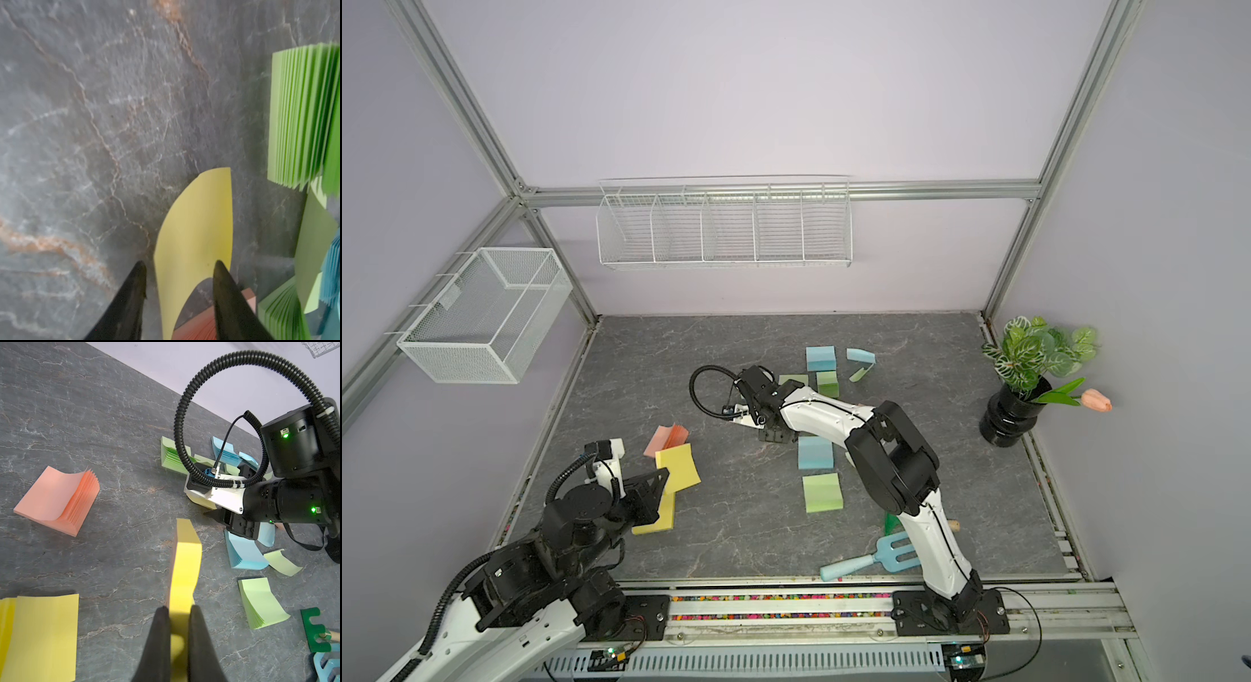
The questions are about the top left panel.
(1) Tell me the sideways offset of the pale yellow-green page at [195, 235] relative to the end effector. I need it in centimetres. Return JSON. Use signs: + is right.
Solution: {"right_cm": 1.0}
(2) distance camera the pale yellow-green page at [195, 235]
I need it in centimetres. Return JSON.
Solution: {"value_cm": 11.7}
